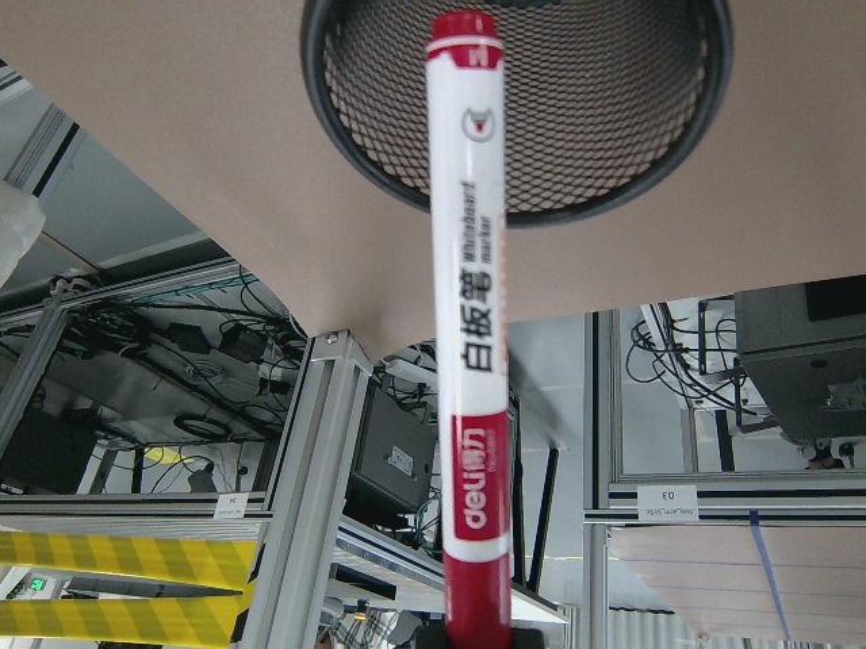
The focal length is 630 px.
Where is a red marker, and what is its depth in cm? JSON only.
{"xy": [464, 50], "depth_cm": 10.7}
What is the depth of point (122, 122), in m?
0.306
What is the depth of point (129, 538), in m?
1.475
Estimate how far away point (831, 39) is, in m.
0.224
